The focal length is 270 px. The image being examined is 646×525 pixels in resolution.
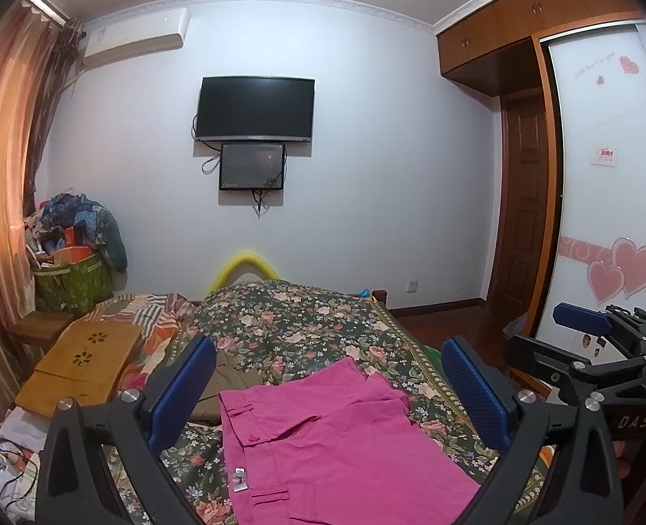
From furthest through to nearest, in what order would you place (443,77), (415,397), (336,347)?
1. (443,77)
2. (336,347)
3. (415,397)

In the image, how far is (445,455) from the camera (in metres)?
0.313

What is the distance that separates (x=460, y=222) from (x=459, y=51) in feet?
4.765

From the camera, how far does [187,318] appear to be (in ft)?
3.493

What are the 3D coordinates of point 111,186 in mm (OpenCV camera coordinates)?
(-1430, -510, 1374)

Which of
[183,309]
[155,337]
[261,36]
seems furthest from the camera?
[261,36]

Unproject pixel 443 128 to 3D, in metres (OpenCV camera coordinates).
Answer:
(0.964, -1.078, 1.846)

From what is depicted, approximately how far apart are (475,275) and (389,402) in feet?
7.517

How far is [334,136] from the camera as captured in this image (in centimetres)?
167.9

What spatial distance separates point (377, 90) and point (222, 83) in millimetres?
1068

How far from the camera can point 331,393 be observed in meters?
0.518

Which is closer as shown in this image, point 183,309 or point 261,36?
point 183,309

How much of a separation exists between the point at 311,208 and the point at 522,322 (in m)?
1.687

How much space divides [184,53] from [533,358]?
215.5 centimetres

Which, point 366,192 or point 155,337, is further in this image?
point 366,192

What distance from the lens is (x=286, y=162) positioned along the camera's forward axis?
1650 millimetres

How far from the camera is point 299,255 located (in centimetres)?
182.5

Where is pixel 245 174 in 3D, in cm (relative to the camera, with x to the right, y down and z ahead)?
(-46.8, -52.7, 153.4)

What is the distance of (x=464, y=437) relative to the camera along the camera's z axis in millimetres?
384

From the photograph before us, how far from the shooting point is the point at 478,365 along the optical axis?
0.289 feet

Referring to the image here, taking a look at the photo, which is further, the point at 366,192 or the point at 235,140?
the point at 366,192

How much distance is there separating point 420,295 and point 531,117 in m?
1.846

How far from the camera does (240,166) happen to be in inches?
59.60
